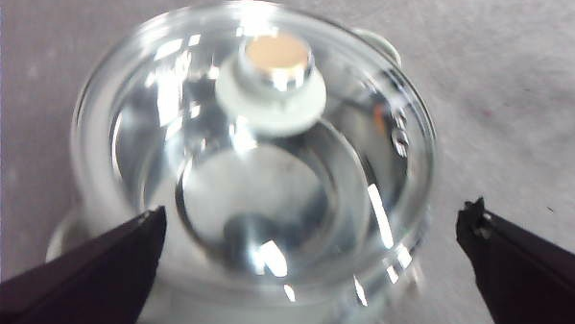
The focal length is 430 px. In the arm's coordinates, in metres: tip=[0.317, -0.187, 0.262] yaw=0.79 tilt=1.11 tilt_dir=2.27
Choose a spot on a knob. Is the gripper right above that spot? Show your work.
Knob: at (271, 76)
Going straight down, the gripper lands: below the image
Offset right in the image ≈ -0.016 m
Offset up in the image ≈ 0.125 m
Image right, in the arm's axes = (cos(yaw), sin(yaw)) = (cos(0.79), sin(0.79)) = (0.704, 0.710)
Image up, in the arm's axes = (-sin(yaw), cos(yaw)) = (-0.710, 0.704)
Move = offset right × image right + offset up × image up = -0.016 × (0.704, 0.710) + 0.125 × (-0.710, 0.704) = (-0.100, 0.077) m
New position = tip + move = (0.317, -0.187) + (-0.100, 0.077) = (0.217, -0.110) m
Distance to move = √((-0.100)² + 0.077²) = 0.126 m
Lined up (within 0.02 m)? 0.126 ≥ 0.02, so no
